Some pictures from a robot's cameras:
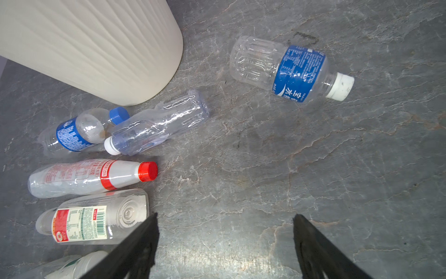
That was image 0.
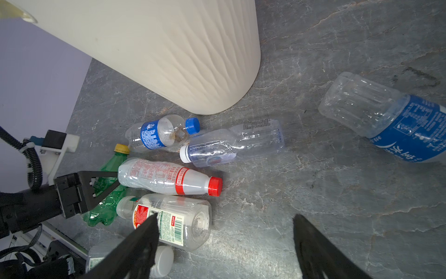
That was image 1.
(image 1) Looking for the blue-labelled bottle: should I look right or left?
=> Right.
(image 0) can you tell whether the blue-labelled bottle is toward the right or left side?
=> Left.
